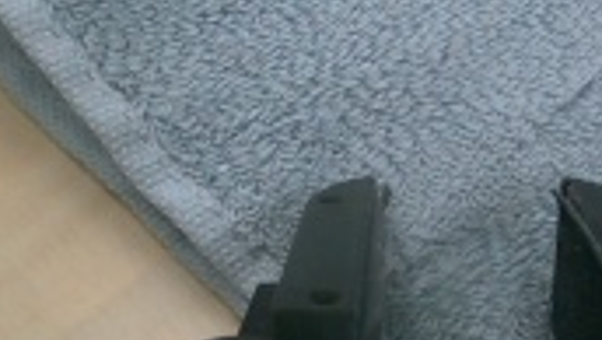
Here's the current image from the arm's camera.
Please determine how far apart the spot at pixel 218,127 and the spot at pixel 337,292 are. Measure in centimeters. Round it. 4 centimeters
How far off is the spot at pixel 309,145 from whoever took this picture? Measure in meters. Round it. 0.11 meters
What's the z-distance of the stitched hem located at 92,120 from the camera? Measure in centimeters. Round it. 10 centimeters
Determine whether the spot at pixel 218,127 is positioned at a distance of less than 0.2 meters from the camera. yes
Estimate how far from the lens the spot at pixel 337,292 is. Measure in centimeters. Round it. 7 centimeters
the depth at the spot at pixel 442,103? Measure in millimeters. 121 millimeters
